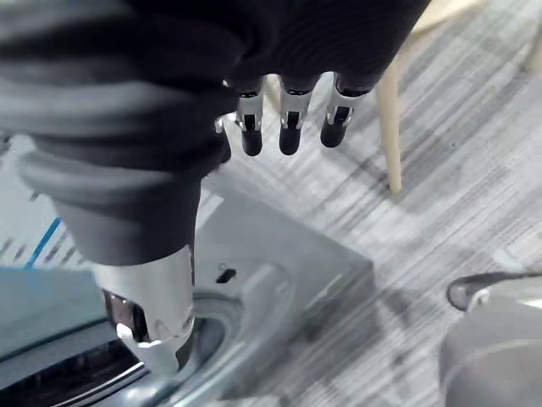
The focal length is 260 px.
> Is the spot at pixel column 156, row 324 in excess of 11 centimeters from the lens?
no
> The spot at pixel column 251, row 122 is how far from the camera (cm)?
15.2
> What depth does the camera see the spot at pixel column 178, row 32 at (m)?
0.042
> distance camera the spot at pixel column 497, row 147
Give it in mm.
508
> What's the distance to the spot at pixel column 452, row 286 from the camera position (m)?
0.494
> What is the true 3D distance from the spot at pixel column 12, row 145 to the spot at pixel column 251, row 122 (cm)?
11.7
